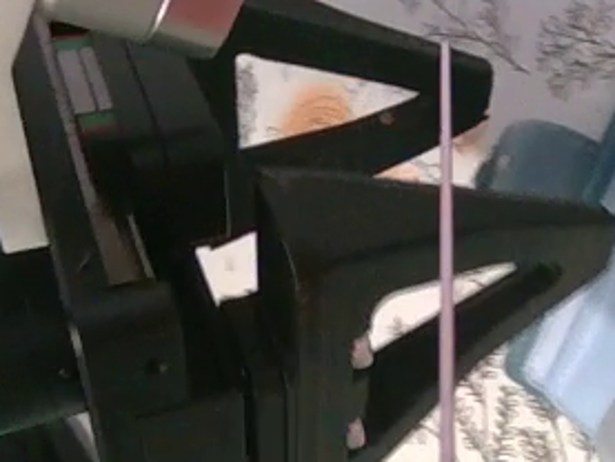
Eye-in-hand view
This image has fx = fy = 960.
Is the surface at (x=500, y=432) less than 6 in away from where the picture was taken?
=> nope
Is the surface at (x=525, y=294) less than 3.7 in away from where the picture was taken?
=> nope
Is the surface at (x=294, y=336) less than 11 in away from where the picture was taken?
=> yep
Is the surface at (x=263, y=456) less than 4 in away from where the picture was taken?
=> nope
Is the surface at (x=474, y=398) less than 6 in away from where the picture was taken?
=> nope
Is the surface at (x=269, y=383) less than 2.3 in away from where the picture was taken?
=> nope
